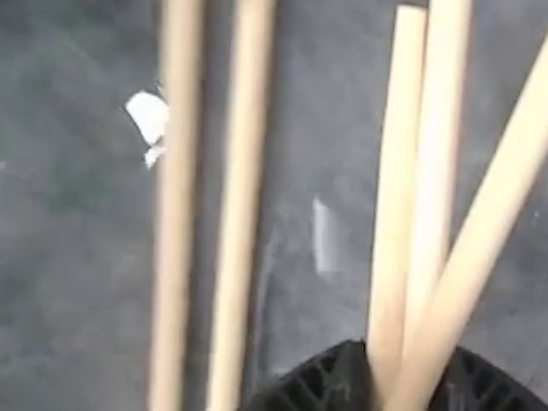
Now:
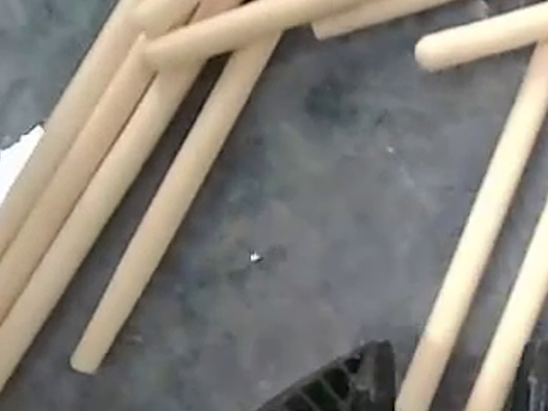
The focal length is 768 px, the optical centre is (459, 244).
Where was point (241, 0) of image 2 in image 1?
out of view
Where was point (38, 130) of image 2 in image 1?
out of view
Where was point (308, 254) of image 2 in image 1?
[41, 165]
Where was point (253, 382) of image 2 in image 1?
[34, 287]
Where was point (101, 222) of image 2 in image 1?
out of view
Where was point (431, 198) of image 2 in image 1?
[135, 89]
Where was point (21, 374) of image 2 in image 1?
out of view
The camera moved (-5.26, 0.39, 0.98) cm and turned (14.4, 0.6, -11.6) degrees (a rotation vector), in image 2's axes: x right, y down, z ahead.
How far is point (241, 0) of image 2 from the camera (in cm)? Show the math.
Same point in image 1: out of view, so can't triangulate
Depth ≈ 13.1 cm
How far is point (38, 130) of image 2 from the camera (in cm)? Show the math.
Same point in image 1: out of view, so can't triangulate
Depth ≈ 13.6 cm
